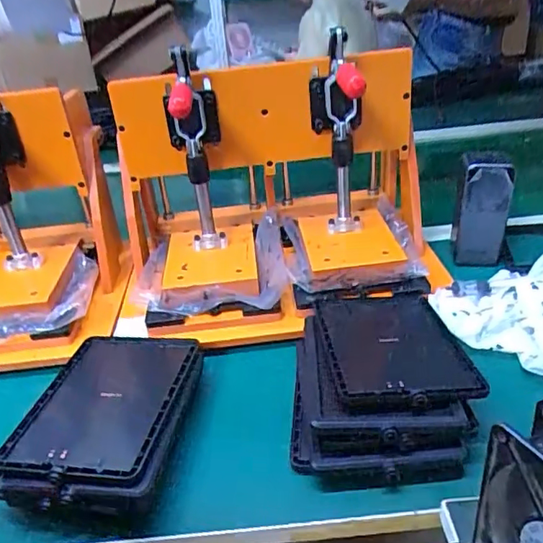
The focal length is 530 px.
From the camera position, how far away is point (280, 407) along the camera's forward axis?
1.614 feet

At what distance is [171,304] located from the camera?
56.5 centimetres

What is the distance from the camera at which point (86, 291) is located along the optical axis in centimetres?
61.1

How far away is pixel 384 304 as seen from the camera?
22.21 inches

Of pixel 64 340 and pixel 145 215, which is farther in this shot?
pixel 145 215

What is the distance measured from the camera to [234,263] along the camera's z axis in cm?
59.2

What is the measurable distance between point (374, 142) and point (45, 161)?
0.395 meters

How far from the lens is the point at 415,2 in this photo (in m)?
1.136

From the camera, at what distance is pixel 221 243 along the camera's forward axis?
62.5 centimetres

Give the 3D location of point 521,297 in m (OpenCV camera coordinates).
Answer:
(0.251, 0.026, 0.538)

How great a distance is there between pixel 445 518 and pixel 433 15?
1.169 m

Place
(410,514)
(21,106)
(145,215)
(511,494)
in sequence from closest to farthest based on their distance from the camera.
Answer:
(511,494)
(410,514)
(21,106)
(145,215)

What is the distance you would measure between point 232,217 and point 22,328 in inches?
10.96

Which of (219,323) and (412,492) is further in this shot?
(219,323)

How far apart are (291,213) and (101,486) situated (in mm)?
411

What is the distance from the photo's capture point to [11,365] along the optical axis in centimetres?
55.7

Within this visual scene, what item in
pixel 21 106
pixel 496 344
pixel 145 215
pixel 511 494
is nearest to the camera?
pixel 511 494

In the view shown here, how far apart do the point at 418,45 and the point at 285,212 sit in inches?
34.79

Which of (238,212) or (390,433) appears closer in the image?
(390,433)

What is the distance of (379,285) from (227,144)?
0.788 ft

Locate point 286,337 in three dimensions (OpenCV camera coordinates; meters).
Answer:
(0.016, 0.069, 0.555)

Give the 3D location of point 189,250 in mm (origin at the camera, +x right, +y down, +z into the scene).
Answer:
(-98, -24, 634)

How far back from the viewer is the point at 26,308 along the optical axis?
55.8cm
